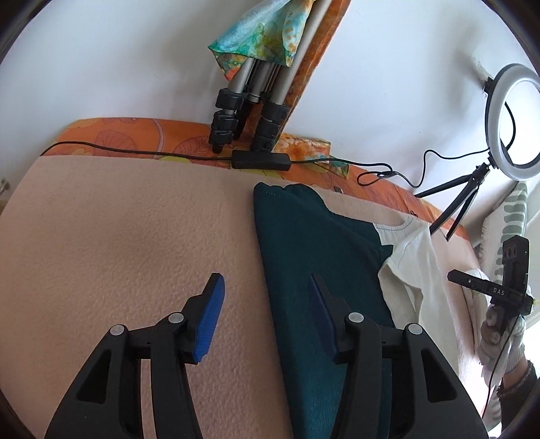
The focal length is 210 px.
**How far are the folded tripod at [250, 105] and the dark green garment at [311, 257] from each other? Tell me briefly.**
Roughly 7.1 in in a straight line.

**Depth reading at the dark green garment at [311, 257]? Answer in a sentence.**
The depth is 6.6 in.

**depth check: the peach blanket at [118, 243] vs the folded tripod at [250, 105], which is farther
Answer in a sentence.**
The folded tripod is further.

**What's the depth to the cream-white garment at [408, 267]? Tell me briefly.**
Close to 8.7 in.

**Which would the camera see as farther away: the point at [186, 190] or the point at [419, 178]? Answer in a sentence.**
It's the point at [419, 178].

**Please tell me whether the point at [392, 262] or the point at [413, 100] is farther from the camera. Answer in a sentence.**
It's the point at [413, 100].

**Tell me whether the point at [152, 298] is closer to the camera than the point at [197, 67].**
yes

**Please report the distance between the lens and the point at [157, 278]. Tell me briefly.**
Around 5.1 in.

